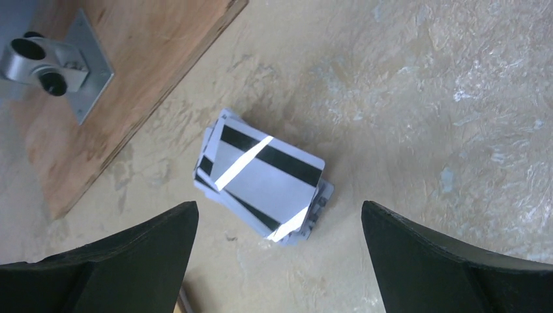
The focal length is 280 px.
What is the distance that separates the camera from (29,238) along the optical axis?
510 mm

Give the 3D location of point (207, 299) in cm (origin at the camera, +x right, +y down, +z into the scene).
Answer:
(-7.8, 14.6, 29.5)

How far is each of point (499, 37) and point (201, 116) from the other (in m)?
0.232

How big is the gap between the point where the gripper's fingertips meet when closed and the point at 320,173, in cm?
4.5

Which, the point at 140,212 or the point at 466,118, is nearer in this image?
the point at 466,118

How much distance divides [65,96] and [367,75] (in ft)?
1.249

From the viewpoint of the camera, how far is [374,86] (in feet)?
0.629

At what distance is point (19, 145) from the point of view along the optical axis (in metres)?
0.488

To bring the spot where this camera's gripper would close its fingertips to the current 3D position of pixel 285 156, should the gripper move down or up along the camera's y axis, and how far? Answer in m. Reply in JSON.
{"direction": "up", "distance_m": 0.029}

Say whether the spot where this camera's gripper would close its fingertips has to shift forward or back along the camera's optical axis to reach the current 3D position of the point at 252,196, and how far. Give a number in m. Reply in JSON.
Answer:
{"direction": "forward", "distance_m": 0.060}

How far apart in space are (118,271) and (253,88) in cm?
18.9

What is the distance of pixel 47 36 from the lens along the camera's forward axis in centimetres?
37.5

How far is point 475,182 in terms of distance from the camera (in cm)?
16.9

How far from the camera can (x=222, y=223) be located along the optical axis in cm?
27.3

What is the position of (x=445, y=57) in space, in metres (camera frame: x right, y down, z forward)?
(0.099, -0.063, 0.170)

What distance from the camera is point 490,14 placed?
157 mm

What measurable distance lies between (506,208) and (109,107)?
375 mm

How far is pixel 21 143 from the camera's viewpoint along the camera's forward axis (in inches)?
19.10

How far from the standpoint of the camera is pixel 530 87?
0.500 ft

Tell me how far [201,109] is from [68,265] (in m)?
0.226

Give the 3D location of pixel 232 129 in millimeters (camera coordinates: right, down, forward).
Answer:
(-37, -23, 212)

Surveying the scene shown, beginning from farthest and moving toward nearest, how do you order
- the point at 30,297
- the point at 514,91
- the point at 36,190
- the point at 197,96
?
1. the point at 36,190
2. the point at 197,96
3. the point at 514,91
4. the point at 30,297

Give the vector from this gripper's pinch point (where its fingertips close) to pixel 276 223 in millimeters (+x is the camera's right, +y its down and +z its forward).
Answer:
(-2, 18, 53)

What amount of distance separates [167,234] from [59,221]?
1.523ft

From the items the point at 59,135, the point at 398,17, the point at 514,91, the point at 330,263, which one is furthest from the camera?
the point at 59,135

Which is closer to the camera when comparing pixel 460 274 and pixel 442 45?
pixel 460 274

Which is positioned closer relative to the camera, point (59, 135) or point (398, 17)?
point (398, 17)
